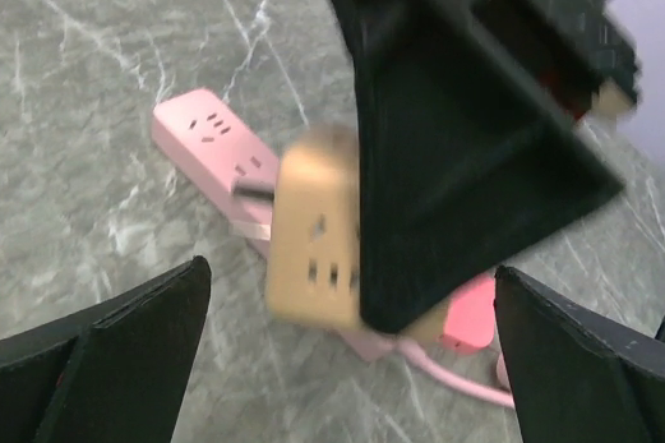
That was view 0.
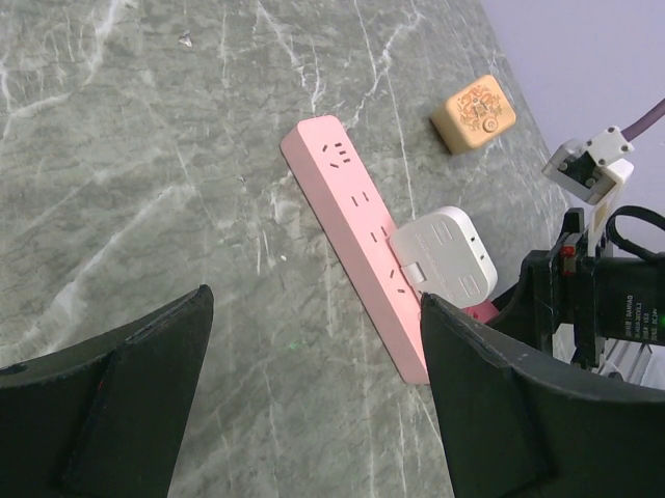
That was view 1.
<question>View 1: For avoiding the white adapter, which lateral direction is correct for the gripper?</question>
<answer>Left.</answer>
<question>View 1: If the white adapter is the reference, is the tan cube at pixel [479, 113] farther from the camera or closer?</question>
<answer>Farther.</answer>
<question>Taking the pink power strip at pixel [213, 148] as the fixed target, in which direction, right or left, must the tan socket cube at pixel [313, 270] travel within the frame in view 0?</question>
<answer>Left.</answer>
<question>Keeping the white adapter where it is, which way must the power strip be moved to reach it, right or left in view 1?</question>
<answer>Right.</answer>
